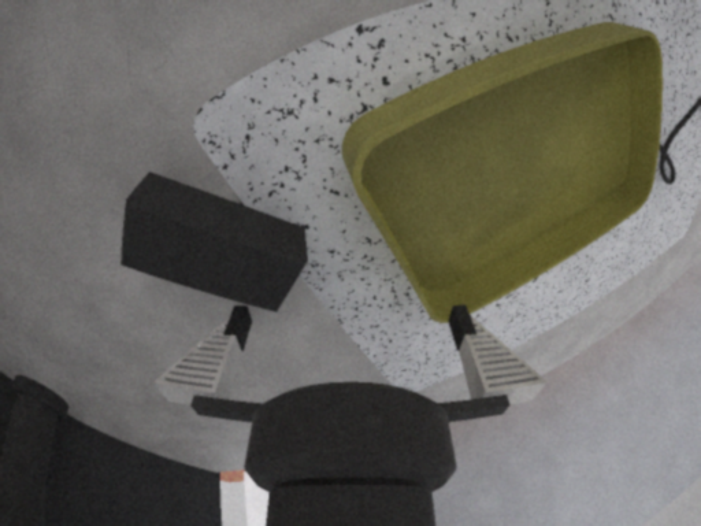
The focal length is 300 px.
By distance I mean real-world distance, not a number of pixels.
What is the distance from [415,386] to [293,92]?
0.942 feet

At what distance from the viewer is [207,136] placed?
0.347 ft

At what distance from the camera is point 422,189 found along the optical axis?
0.137 m

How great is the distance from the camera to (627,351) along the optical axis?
16.07 inches

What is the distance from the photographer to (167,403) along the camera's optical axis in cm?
24.9

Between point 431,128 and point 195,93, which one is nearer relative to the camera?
point 195,93

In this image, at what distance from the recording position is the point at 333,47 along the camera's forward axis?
0.303 feet

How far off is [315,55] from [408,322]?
0.578ft

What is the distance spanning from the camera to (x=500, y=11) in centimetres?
8.5

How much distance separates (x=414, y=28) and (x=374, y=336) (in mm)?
190

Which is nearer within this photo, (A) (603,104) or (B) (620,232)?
(A) (603,104)

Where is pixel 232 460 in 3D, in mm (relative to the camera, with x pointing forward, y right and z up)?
(420, -205, -343)

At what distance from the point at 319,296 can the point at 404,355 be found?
0.107 metres

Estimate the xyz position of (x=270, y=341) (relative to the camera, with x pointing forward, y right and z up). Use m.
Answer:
(0.200, -0.055, -0.054)

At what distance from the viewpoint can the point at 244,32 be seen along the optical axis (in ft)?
0.271

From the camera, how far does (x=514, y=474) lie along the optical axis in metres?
0.384

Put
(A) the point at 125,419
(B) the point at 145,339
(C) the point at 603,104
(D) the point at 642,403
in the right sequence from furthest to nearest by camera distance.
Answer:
(D) the point at 642,403, (A) the point at 125,419, (B) the point at 145,339, (C) the point at 603,104

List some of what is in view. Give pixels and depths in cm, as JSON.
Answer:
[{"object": "tray", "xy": [511, 162], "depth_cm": 13.4}, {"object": "block", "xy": [211, 243], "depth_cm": 10.8}]
